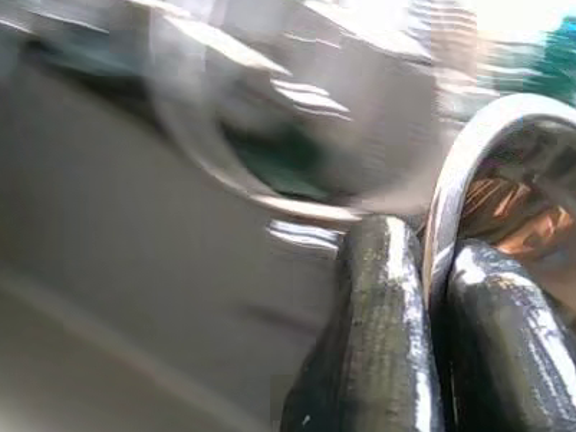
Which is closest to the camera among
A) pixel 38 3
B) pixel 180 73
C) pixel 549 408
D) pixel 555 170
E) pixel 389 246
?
pixel 549 408

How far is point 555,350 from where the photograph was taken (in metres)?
0.061

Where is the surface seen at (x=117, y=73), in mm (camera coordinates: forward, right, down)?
(480, -136, -114)

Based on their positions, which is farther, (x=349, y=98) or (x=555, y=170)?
(x=349, y=98)

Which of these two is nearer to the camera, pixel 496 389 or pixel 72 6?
pixel 496 389

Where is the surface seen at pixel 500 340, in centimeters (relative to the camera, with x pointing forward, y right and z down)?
(6.4, 2.4, 1.4)

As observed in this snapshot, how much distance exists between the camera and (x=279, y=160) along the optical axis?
468mm

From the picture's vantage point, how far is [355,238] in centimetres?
8.4

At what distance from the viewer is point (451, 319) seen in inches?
2.96

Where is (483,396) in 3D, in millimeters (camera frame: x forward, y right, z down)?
(62, 22, 20)

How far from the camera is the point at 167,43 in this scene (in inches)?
17.02

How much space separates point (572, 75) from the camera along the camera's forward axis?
286mm

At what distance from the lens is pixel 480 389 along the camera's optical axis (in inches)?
2.48

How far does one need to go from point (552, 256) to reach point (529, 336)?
0.104m

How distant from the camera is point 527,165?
14.5cm

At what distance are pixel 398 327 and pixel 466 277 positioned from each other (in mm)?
19

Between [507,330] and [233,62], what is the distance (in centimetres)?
39.8

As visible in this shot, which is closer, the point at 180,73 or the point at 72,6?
the point at 180,73

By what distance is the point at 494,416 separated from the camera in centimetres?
6.0

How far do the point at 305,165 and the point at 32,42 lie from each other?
23.7 cm

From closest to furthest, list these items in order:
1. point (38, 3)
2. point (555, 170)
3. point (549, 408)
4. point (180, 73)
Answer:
point (549, 408), point (555, 170), point (180, 73), point (38, 3)

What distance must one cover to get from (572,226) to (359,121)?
31.0 cm

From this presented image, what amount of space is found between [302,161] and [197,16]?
140 mm
